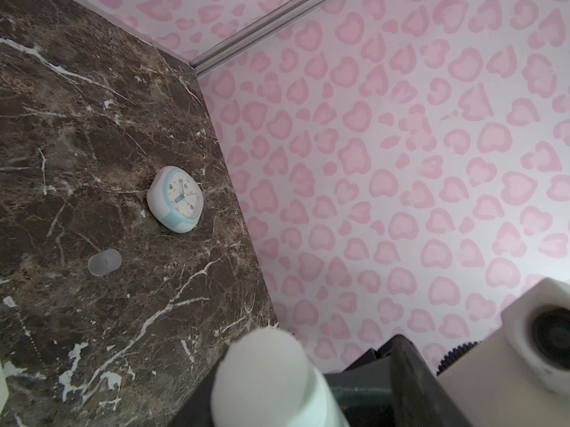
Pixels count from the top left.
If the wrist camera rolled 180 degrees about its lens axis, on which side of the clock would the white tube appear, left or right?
Left.

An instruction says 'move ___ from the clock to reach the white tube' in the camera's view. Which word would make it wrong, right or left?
Left.

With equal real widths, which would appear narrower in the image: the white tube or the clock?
The clock.

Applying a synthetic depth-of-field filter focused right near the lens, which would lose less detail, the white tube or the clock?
The white tube.

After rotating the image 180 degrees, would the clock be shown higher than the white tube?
No.

